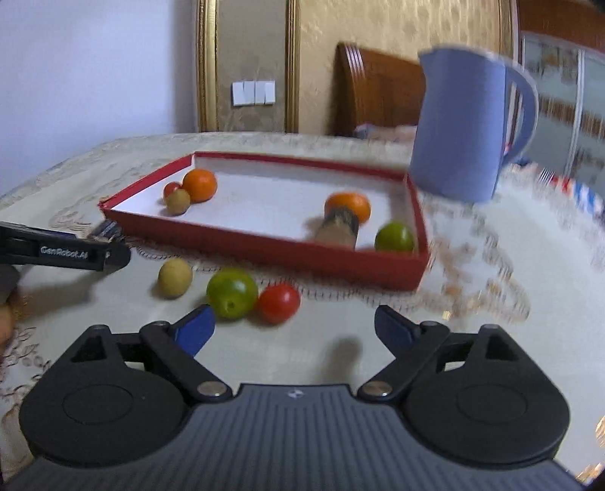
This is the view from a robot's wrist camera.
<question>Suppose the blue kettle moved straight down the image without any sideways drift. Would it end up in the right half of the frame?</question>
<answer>yes</answer>
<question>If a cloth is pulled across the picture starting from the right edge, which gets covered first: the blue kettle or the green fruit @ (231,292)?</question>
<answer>the blue kettle</answer>
